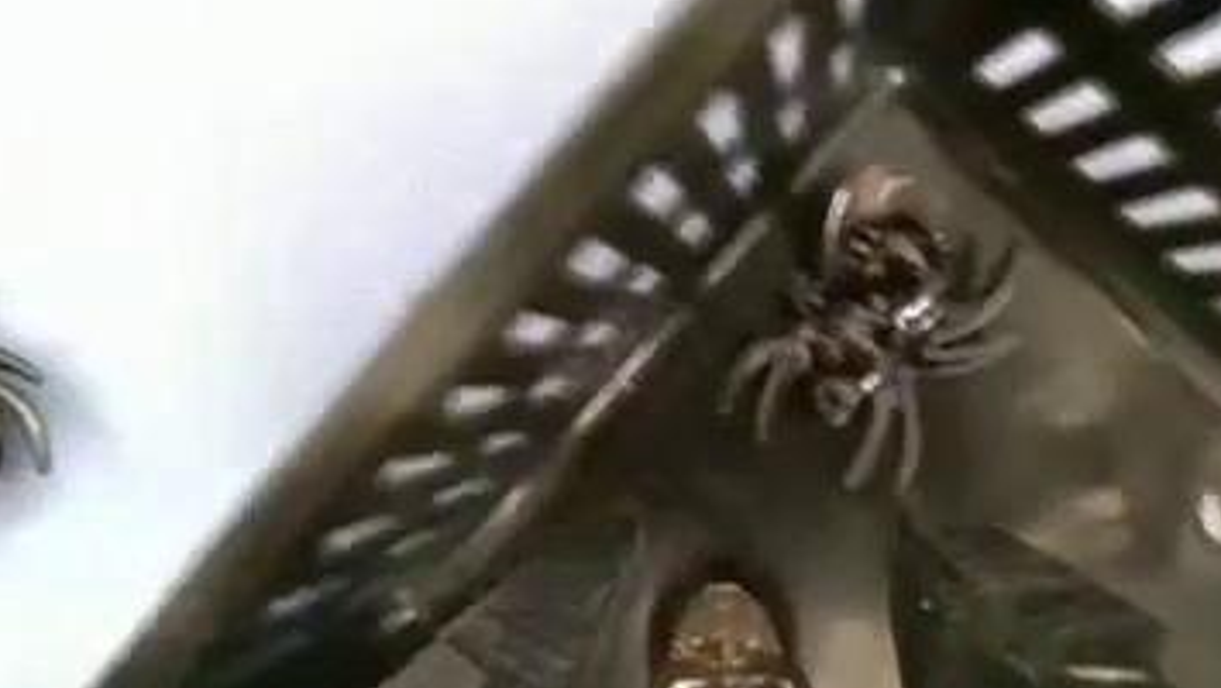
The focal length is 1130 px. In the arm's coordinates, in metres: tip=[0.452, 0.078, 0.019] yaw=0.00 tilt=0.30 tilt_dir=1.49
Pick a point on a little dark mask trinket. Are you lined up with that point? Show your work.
Little dark mask trinket: pixel (724, 682)
Going straight down, the gripper lands at: (736, 528)
Gap right in the image ~ -0.001 m
Gap up in the image ~ -0.018 m
Image right, in the arm's axes = (cos(yaw), sin(yaw)) = (cos(0.00), sin(0.00)) = (1.000, 0.000)
Image up, in the arm's axes = (-sin(yaw), cos(yaw)) = (0.000, 1.000)
Move = gap right * image right + gap up * image up = -0.001 * (1.000, 0.000) + (-0.018) * (0.000, 1.000) = (-0.001, -0.018) m
Target = tip + move = (0.452, 0.078) + (-0.001, -0.018) = (0.451, 0.060) m
Length of the move = sqrt((-0.001)**2 + (-0.018)**2) = 0.018 m
Lined up (within 0.02 m)? 0.018 < 0.02, so yes
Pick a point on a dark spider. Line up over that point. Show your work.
Dark spider: pixel (871, 318)
Going straight down, the gripper lands at: (736, 528)
Gap right in the image ~ 0.014 m
Gap up in the image ~ 0.023 m
Image right, in the arm's axes = (cos(yaw), sin(yaw)) = (cos(0.00), sin(0.00)) = (1.000, 0.000)
Image up, in the arm's axes = (-sin(yaw), cos(yaw)) = (0.000, 1.000)
Move = gap right * image right + gap up * image up = 0.014 * (1.000, 0.000) + 0.023 * (0.000, 1.000) = (0.014, 0.023) m
Target = tip + move = (0.452, 0.078) + (0.014, 0.023) = (0.466, 0.101) m
Length of the move = sqrt(0.014**2 + 0.023**2) = 0.027 m
Already lined up (within 0.02 m)? 0.027 >= 0.02, so no
